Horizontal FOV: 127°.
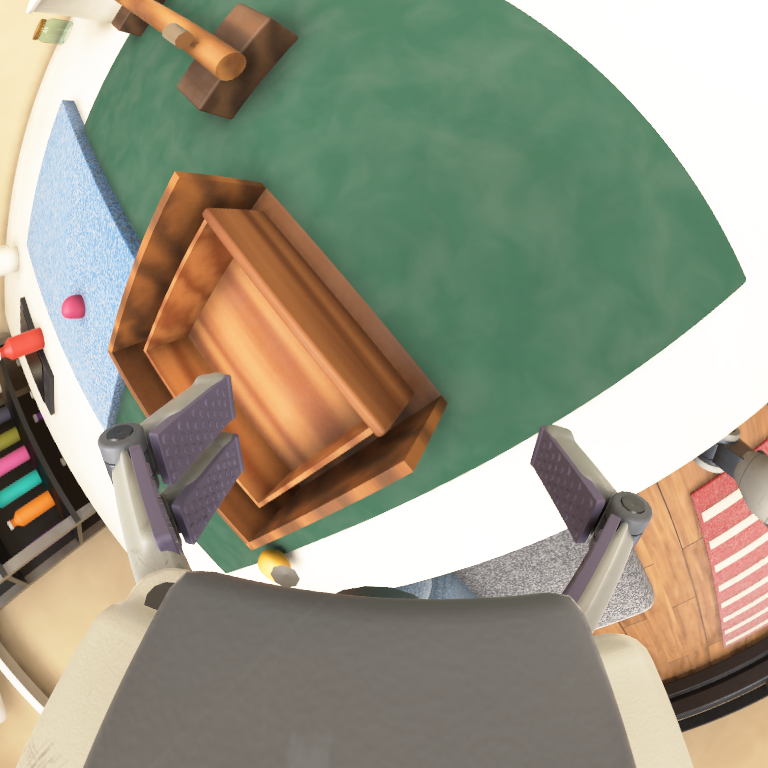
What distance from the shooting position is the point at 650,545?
981 millimetres

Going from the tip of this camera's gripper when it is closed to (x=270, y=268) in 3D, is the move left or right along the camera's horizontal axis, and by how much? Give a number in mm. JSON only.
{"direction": "left", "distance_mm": 77}

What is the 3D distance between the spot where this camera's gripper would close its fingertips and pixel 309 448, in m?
0.201

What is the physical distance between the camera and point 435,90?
178mm

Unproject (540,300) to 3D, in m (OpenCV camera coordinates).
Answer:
(0.103, -0.055, 0.209)

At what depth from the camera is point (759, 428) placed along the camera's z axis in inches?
26.96

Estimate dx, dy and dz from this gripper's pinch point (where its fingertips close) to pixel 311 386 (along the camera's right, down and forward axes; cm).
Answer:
(-6.2, -1.8, 15.8)

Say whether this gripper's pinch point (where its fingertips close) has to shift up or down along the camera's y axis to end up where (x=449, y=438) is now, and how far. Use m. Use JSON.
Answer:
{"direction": "down", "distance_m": 0.023}

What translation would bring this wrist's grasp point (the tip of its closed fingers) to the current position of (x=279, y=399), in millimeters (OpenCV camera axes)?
(-96, -6, 176)

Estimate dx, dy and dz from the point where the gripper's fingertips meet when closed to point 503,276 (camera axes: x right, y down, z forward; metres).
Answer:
(0.078, -0.091, 0.081)

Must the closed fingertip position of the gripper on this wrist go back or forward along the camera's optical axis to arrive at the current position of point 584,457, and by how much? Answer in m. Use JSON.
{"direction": "back", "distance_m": 0.027}

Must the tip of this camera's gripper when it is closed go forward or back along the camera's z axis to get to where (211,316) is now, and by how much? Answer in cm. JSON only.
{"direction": "forward", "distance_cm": 17.4}

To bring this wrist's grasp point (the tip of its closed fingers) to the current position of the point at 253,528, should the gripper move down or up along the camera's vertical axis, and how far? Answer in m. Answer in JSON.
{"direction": "down", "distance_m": 0.113}

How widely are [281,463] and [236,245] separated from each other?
0.709ft

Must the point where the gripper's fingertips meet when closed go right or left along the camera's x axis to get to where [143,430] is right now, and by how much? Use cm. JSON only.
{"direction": "left", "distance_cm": 6.8}

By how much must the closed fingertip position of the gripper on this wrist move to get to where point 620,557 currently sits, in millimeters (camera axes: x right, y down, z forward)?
(59, 24, -65)

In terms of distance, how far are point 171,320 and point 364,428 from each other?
0.689 ft

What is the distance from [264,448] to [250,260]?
193 mm

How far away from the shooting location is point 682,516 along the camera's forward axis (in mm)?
896

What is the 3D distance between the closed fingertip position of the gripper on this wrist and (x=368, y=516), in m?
0.232
